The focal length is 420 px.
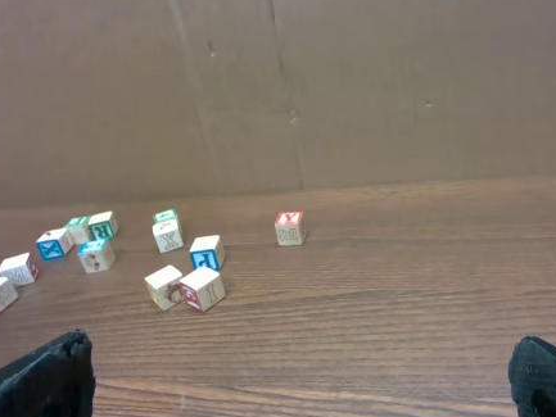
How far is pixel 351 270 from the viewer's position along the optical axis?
1.444 ft

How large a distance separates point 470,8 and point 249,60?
0.298m

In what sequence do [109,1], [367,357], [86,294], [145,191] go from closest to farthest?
[367,357]
[86,294]
[109,1]
[145,191]

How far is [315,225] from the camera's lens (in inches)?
21.53

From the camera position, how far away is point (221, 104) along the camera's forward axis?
0.636 metres

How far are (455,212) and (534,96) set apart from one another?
7.46 inches

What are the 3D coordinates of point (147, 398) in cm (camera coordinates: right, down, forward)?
(-10.3, 15.1, 34.1)

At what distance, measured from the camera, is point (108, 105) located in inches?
27.58

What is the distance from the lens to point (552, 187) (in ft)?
1.681

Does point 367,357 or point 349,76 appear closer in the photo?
point 367,357

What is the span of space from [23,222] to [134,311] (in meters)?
0.430

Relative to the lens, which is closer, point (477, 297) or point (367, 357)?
point (367, 357)

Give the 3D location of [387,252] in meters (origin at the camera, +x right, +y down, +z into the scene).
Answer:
(0.122, 0.049, 0.457)

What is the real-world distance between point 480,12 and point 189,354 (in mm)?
507

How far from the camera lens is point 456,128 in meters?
0.558

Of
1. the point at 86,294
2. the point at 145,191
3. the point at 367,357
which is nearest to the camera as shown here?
the point at 367,357

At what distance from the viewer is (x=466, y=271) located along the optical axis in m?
0.399

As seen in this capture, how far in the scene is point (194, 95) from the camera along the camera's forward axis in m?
0.643

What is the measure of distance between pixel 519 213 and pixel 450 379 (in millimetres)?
270

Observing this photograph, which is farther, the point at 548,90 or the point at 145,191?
the point at 145,191

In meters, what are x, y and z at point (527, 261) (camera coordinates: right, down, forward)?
(0.248, 0.053, 0.393)

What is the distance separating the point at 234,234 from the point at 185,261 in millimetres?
75

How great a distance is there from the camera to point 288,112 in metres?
0.613
